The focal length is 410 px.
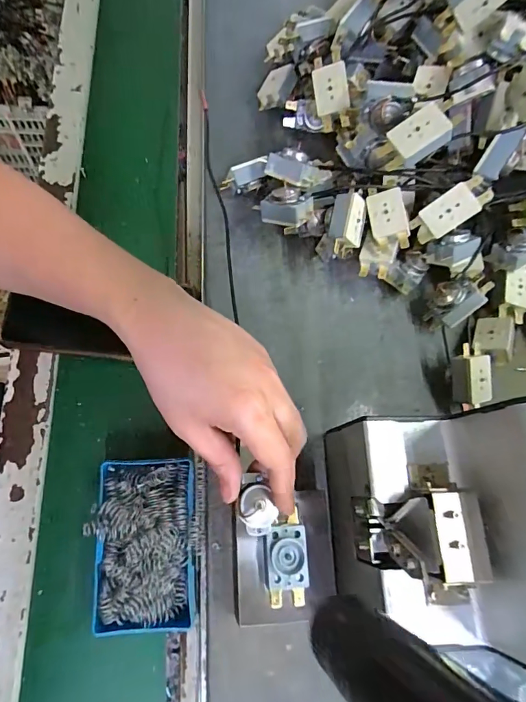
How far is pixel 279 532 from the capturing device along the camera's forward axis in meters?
0.282

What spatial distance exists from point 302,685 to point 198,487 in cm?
14.5

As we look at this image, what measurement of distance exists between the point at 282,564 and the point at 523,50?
400mm

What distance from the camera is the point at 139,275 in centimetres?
25.6

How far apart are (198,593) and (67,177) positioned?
0.395m

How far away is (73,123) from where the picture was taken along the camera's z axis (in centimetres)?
41.8

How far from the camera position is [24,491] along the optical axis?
31.6cm

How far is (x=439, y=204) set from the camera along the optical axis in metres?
0.340

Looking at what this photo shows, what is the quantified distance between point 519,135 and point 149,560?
0.411m

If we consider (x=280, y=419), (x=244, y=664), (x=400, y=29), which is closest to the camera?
(x=280, y=419)

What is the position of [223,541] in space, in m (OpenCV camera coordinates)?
(-0.029, 0.138, 0.303)

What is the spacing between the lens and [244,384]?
0.752ft

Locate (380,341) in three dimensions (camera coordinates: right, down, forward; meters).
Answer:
(0.103, -0.009, 0.377)

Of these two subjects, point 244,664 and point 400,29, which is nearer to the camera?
point 244,664

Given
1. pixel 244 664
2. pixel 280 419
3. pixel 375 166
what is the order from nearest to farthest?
pixel 280 419 → pixel 244 664 → pixel 375 166

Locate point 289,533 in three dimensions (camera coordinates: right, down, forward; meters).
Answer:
(0.017, 0.122, 0.282)

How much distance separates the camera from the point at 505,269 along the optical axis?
37.9 cm

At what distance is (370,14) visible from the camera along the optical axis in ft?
1.141

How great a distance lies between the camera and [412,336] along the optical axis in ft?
1.264

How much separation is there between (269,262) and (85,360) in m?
0.186

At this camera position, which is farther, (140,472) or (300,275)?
(300,275)

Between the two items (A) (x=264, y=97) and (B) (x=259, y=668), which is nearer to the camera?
(B) (x=259, y=668)

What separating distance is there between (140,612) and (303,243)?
1.058 feet
